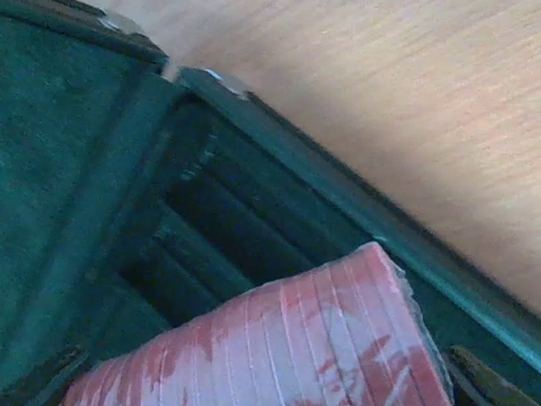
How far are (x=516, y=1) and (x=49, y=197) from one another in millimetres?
180

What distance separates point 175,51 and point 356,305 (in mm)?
173

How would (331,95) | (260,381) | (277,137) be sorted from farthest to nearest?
(331,95) → (277,137) → (260,381)

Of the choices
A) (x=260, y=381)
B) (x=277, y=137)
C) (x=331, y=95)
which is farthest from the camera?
(x=331, y=95)

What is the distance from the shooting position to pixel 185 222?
21.1 centimetres

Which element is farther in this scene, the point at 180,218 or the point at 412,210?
the point at 180,218

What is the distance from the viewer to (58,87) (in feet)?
0.557

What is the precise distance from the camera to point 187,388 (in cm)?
7.2

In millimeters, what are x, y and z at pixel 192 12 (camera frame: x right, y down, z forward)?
(-33, -80, 212)

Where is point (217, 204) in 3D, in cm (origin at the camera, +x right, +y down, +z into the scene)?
(-2.1, 0.0, 20.2)

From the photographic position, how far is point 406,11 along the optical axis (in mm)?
177

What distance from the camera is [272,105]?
0.667ft

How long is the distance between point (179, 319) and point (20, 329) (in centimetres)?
7.8

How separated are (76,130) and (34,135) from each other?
0.015 meters

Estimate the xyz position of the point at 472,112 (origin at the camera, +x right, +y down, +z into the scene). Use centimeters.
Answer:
(6.8, -3.1, 17.4)

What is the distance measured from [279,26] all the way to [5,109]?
0.103 m

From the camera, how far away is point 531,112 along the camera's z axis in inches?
6.56

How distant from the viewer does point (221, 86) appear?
18.3cm

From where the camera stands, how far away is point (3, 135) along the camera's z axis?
17.0cm

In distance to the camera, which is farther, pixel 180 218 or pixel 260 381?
pixel 180 218

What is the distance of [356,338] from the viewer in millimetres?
71

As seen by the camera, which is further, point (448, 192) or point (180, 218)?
point (180, 218)

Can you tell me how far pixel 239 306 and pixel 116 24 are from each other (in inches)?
5.28
